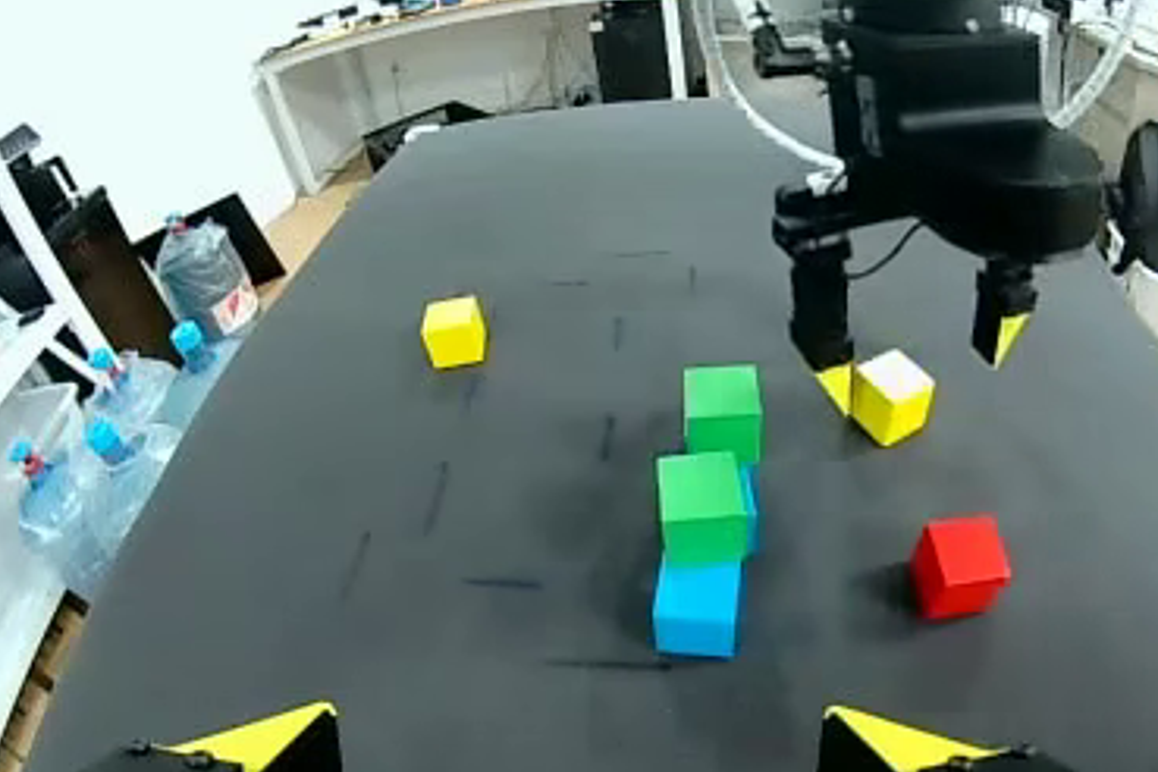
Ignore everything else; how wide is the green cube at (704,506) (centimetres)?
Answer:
About 3.0 cm.
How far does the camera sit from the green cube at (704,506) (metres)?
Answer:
About 0.225 m.
